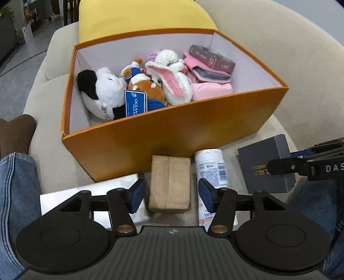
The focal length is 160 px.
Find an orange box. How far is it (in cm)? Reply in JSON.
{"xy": [172, 133], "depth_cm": 16.7}
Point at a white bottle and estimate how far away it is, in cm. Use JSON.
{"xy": [212, 169], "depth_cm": 20.8}
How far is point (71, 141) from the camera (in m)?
0.113
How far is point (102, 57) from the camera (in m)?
0.229
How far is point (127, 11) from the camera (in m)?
0.288
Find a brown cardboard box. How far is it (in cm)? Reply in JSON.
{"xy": [169, 183], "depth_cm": 14.1}
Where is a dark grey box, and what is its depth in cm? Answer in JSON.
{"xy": [264, 163], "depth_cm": 19.2}
